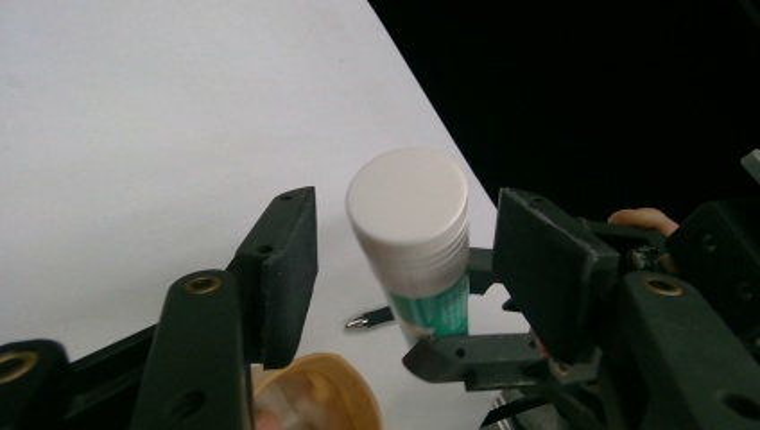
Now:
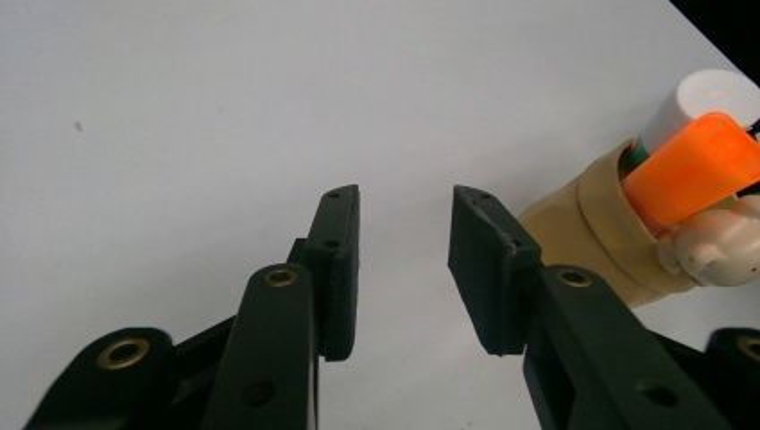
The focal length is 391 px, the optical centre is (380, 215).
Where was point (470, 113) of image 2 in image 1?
[159, 260]
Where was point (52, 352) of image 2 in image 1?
out of view
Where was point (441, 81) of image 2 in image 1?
[126, 216]
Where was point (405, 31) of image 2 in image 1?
[86, 142]
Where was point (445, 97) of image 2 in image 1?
[125, 240]
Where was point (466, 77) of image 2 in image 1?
[168, 207]
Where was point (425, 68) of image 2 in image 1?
[104, 199]
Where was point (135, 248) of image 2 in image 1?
out of view
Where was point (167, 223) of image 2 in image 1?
out of view
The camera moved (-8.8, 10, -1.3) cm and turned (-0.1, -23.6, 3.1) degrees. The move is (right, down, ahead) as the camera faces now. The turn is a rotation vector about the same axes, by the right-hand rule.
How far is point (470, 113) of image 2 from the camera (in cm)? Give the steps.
Match in image 1: (159, 260)
Lens distortion: small
Corrected for the turn = (159, 260) rotated by (0.1, 23.6, -3.1) degrees = (342, 260)
Disparity in y = 260 - 113 = 147 px
Pixels from centre = 260 - 215 = 45 px
Depth = (focal length × move down - pixels from centre × move ahead) / disparity = (391 × 10 - 45 × (-1.3)) / 147 = (3910 - (-58.5)) / 147 = 3968.5 / 147 = 27.0 cm
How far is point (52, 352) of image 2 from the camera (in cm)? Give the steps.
Match in image 1: out of view, so can't triangulate
Depth ≈ 14.1 cm
